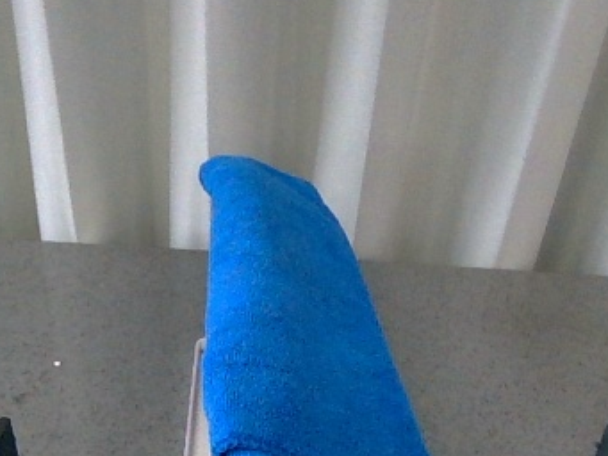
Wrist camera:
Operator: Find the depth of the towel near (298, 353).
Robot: 35.1 centimeters.
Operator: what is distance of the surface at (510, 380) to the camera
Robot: 59.0 centimeters.
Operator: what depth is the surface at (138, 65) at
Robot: 69.3 centimeters.
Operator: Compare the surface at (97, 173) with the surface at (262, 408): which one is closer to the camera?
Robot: The surface at (262, 408).
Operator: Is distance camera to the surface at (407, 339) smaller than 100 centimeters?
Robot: Yes.
